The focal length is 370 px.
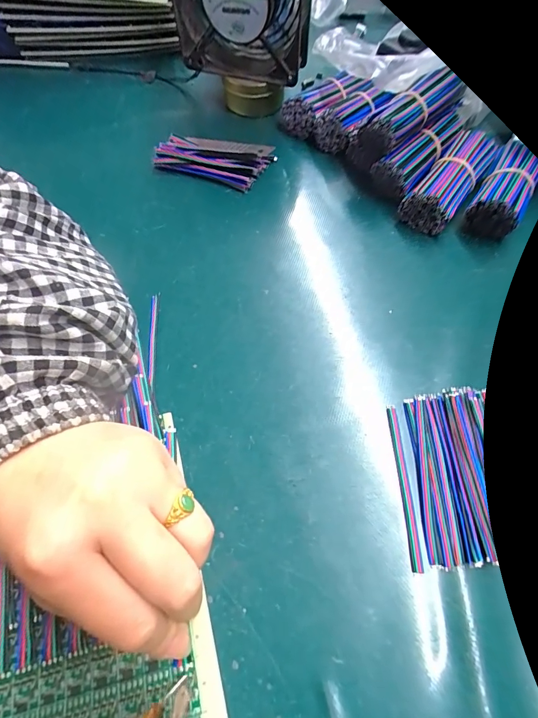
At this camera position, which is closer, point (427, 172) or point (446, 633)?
point (446, 633)

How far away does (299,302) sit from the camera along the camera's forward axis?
0.285m

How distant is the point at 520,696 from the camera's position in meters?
0.182

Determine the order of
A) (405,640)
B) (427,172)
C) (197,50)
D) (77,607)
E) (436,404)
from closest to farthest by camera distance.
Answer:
(77,607)
(405,640)
(436,404)
(427,172)
(197,50)

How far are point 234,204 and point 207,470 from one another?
0.765 feet

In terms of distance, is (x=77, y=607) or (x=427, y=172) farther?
(x=427, y=172)

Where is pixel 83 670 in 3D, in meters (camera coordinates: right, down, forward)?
(-0.089, 0.149, 0.176)

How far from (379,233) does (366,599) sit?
0.270m

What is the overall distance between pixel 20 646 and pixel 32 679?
17mm

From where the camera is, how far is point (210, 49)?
1.160 ft

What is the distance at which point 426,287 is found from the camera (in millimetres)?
291

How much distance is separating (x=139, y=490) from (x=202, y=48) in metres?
0.398

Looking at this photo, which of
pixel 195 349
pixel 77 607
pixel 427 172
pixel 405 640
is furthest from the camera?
pixel 427 172

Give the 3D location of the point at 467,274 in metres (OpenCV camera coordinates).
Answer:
(0.160, -0.068, 0.295)

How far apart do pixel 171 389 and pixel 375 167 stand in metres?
0.251

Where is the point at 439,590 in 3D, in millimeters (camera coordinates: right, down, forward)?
(93, 127, 201)

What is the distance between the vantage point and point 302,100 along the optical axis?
33.6 centimetres

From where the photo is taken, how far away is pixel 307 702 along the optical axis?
0.597 feet

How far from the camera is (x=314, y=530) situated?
21.6 centimetres

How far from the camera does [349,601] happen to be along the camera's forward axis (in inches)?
7.87

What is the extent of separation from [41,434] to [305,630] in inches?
6.60

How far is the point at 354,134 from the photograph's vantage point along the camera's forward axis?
1.053 ft

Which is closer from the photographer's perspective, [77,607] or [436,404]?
[77,607]
